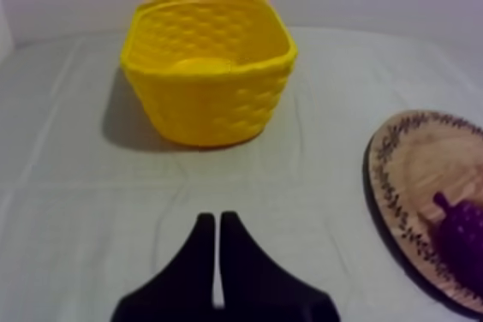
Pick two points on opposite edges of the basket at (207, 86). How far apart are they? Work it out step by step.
Real size: about 17.8 cm
Edges: (124, 74), (290, 74)
Apparent size = 290 - 124 = 166 px
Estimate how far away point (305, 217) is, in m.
0.329
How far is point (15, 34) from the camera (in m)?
0.615
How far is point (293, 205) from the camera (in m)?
0.341
